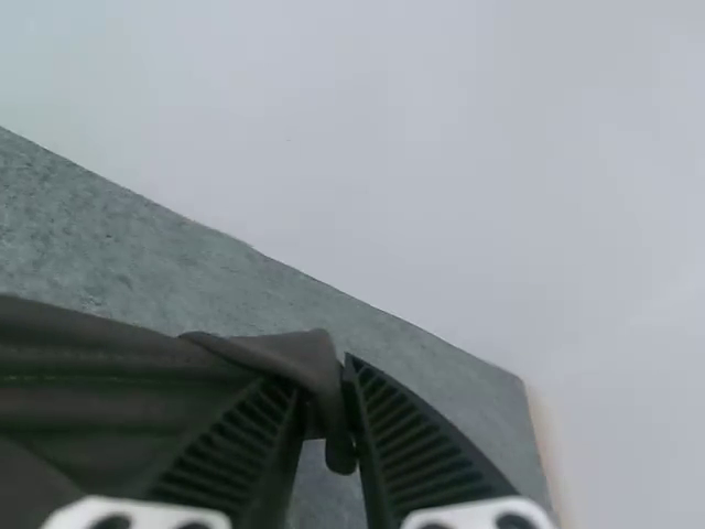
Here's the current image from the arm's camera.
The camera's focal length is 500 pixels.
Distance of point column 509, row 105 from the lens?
roughly 381 mm
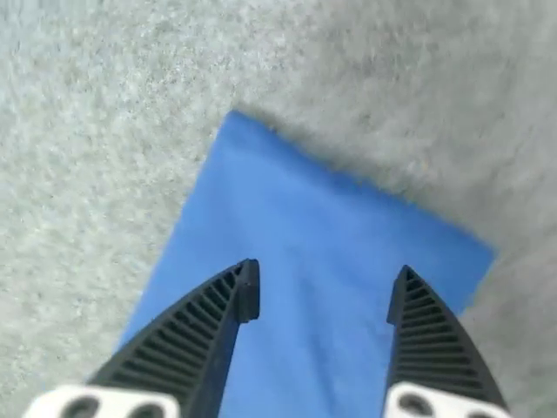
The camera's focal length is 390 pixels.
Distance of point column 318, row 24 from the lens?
roughly 206 mm
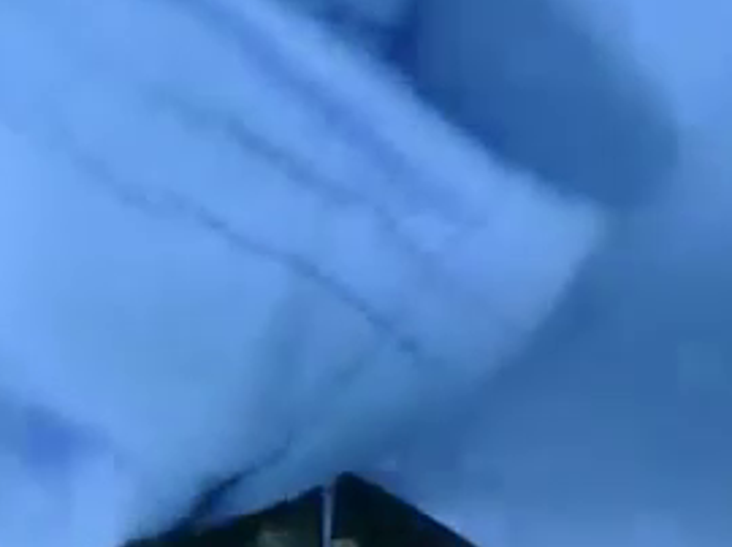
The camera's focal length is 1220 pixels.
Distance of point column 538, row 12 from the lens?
roughly 121 mm
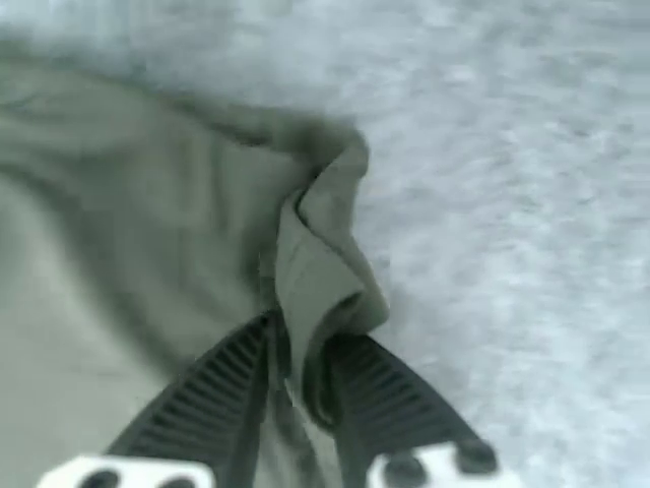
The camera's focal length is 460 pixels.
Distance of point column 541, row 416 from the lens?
roughly 156 mm
